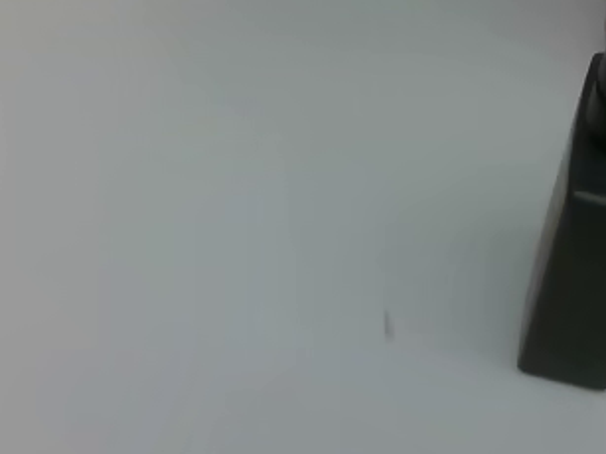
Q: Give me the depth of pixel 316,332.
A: ~16.6 inches
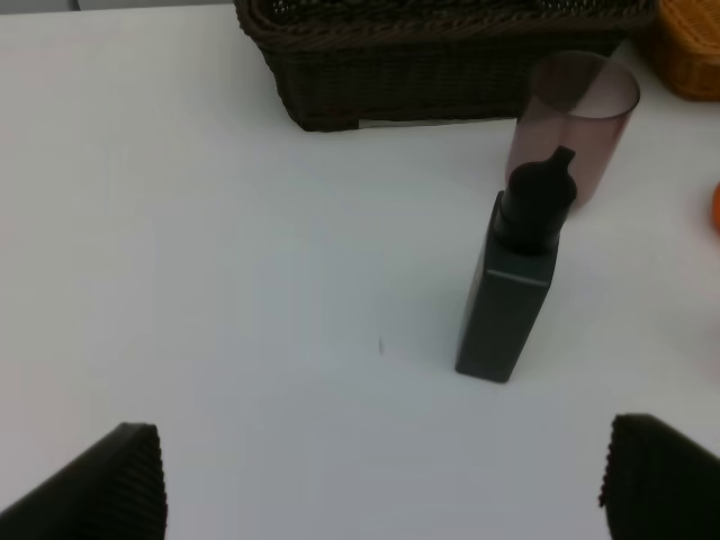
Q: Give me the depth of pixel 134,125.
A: ~20.8 inches
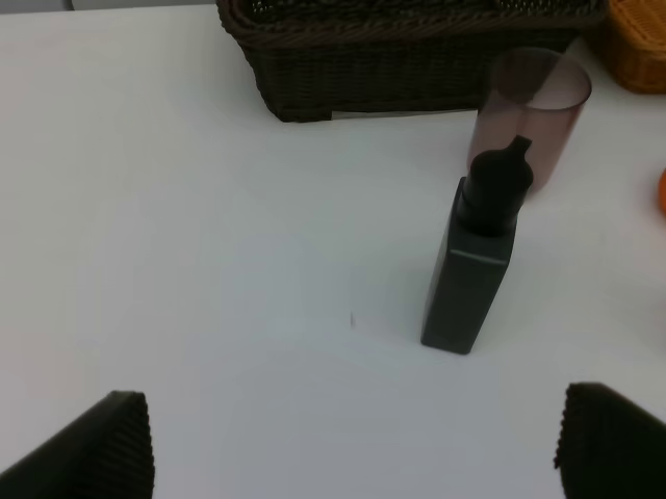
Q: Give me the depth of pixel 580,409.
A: ~4.4 inches
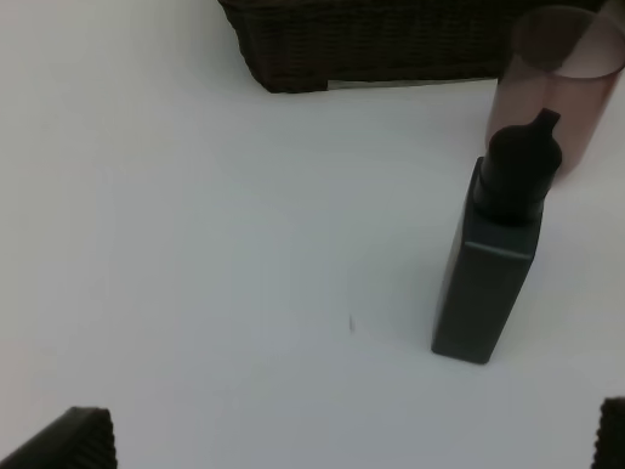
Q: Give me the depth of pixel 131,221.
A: ~18.2 inches
